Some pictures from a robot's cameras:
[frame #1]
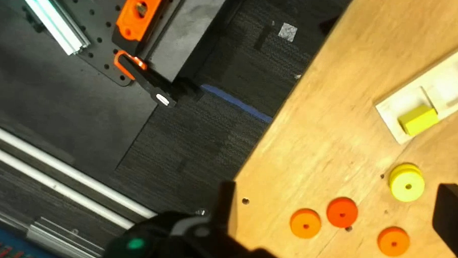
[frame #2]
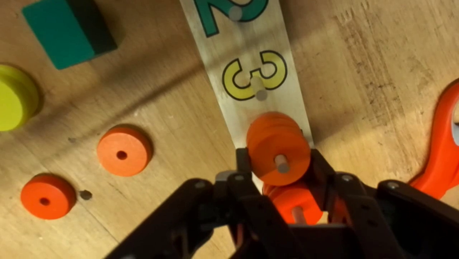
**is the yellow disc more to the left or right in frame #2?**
Left

